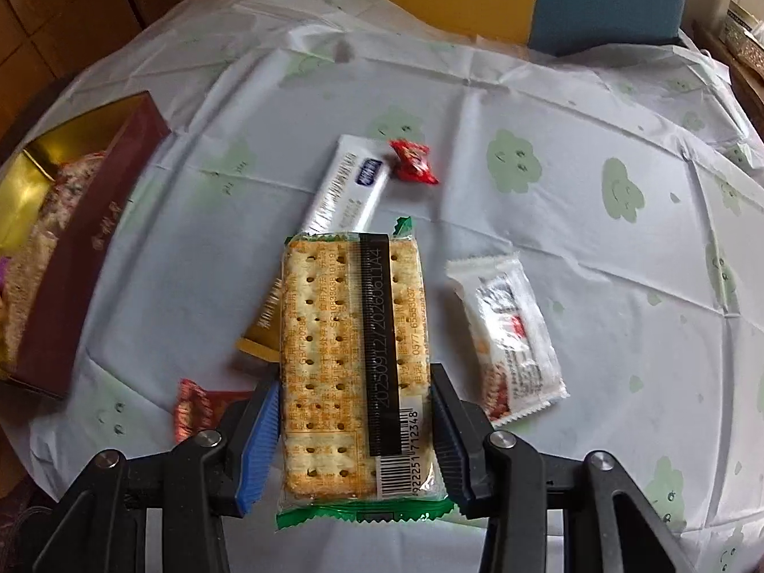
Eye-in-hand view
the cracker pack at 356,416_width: 4 centimetres
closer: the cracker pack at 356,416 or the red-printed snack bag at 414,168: the cracker pack
